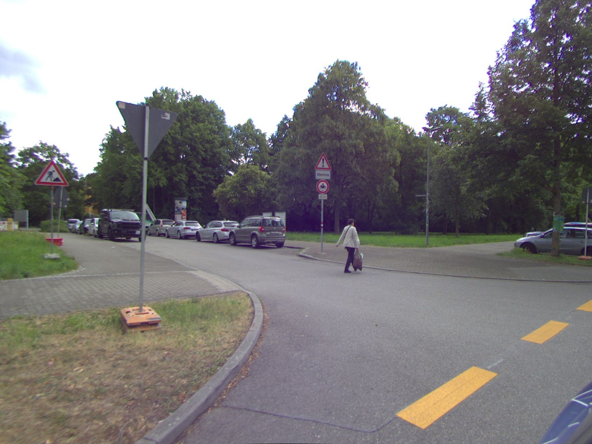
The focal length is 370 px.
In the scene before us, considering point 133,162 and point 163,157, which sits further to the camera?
point 163,157

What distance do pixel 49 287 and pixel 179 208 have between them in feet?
127

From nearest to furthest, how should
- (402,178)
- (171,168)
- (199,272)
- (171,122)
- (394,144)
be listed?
(171,122)
(199,272)
(394,144)
(402,178)
(171,168)

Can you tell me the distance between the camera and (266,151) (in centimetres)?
5792

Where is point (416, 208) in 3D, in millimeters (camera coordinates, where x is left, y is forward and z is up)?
(-13567, 41586, 1506)

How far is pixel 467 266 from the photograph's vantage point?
12785 mm

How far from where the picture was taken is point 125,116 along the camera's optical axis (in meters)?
4.99

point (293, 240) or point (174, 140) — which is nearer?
point (293, 240)

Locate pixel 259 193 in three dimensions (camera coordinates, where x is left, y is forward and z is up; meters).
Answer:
(3.78, 37.99, 2.86)

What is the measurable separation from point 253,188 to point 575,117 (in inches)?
1043

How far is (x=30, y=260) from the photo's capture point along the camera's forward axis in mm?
9273

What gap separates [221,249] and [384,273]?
9.51 metres

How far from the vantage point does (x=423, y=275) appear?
1065 centimetres

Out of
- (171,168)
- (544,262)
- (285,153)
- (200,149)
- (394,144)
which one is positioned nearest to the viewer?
(544,262)

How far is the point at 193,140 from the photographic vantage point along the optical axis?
48058mm

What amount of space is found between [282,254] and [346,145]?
1713 centimetres

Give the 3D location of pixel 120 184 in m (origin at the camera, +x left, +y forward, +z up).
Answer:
(29.05, 59.99, 6.05)

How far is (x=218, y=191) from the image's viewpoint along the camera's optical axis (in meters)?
38.6

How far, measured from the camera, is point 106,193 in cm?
5958

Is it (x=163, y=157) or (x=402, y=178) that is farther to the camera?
(x=163, y=157)

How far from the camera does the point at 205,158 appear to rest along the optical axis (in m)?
49.2

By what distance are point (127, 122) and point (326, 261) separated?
10170 millimetres

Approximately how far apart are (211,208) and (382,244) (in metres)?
35.1
